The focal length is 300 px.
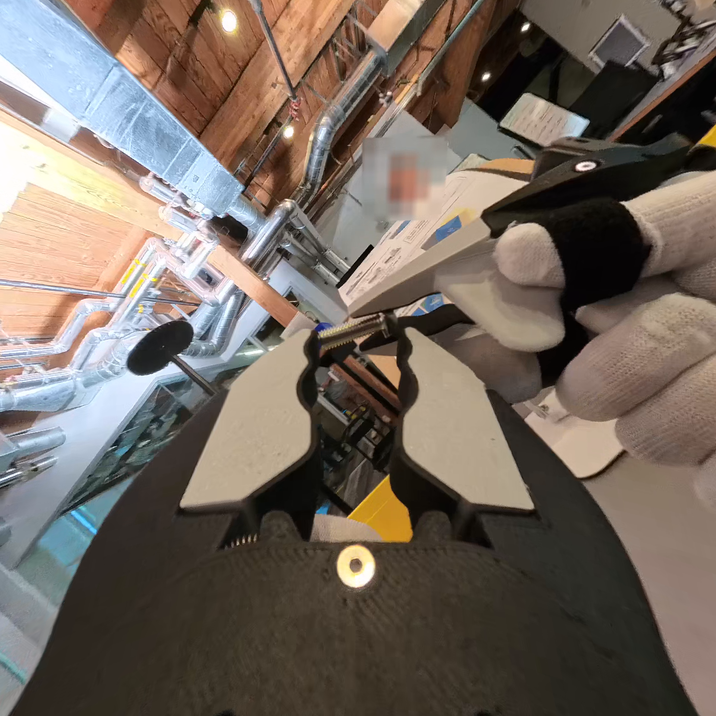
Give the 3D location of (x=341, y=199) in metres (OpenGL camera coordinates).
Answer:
(-0.248, 2.366, -4.490)

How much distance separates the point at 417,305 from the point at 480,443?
0.360m

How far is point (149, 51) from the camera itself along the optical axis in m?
2.047

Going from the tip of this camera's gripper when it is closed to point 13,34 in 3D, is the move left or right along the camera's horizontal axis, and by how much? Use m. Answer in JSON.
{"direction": "left", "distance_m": 1.174}

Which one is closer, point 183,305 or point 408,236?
point 408,236

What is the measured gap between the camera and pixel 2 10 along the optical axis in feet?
3.193

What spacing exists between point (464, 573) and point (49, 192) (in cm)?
328.2

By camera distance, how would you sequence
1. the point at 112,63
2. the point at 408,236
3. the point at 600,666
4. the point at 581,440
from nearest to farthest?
the point at 600,666 < the point at 581,440 < the point at 408,236 < the point at 112,63

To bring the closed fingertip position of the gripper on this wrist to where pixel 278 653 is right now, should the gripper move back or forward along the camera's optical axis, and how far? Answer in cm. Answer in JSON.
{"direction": "back", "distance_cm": 10.2}

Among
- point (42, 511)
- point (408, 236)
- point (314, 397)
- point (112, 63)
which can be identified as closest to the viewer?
point (314, 397)

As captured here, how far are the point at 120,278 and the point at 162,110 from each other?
2045mm

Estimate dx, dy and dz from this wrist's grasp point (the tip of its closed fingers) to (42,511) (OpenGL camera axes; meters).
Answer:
(-3.455, -1.686, -3.145)

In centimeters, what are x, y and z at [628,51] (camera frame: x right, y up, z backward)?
(211.9, 240.6, -235.6)

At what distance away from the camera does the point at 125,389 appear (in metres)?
3.024

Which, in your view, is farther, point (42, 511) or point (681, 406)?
point (42, 511)

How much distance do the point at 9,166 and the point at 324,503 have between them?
3.978 m

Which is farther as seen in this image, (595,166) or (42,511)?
(42,511)

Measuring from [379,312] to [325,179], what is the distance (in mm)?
4548

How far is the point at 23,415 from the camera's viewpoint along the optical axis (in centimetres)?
313.4

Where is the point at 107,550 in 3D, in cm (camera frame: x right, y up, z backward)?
(-4.5, -3.5, -5.4)

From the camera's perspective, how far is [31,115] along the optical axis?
1558 millimetres

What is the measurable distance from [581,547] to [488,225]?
10.5cm

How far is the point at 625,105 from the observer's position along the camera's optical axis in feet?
6.926

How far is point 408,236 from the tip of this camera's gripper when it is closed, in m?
0.407

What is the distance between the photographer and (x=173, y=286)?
3.658m

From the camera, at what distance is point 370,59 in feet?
9.063

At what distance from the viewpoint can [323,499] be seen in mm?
4061
